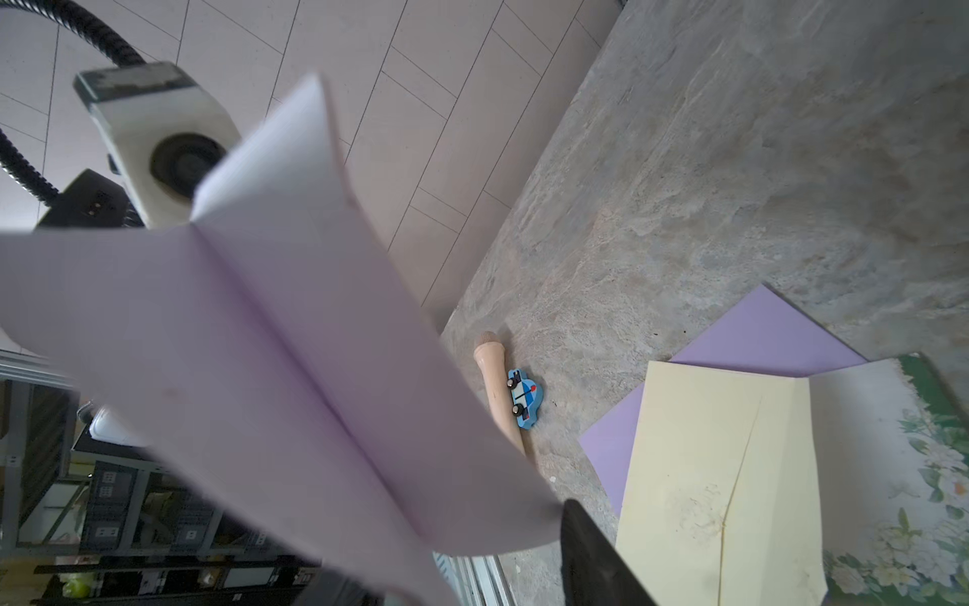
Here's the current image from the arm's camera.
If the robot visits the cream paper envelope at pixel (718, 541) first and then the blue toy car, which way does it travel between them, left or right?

left

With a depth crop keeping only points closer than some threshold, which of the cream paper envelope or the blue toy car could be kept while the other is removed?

the cream paper envelope

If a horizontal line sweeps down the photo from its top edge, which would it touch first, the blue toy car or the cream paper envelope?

the blue toy car

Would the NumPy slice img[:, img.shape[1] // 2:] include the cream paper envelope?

yes

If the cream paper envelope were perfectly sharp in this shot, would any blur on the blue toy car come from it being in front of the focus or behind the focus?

behind the focus

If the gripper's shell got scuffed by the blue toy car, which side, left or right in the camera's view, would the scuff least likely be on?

left

